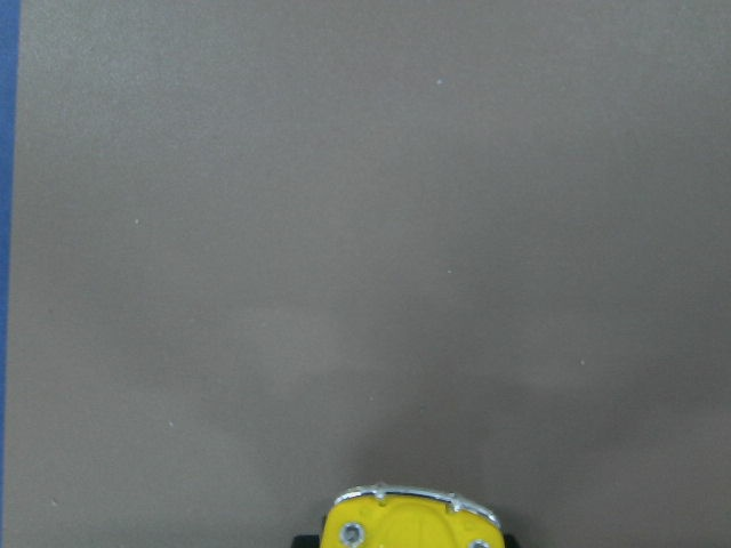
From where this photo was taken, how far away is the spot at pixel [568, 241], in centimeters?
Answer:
16.5 centimeters.
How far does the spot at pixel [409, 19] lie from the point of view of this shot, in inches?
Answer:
6.6 inches.
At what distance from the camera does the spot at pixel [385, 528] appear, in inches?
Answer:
5.3 inches.
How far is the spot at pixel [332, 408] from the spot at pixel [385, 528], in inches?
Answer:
1.7 inches.
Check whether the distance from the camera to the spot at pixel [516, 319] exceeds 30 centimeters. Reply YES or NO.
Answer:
NO.
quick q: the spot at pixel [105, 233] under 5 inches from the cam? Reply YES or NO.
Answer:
NO.
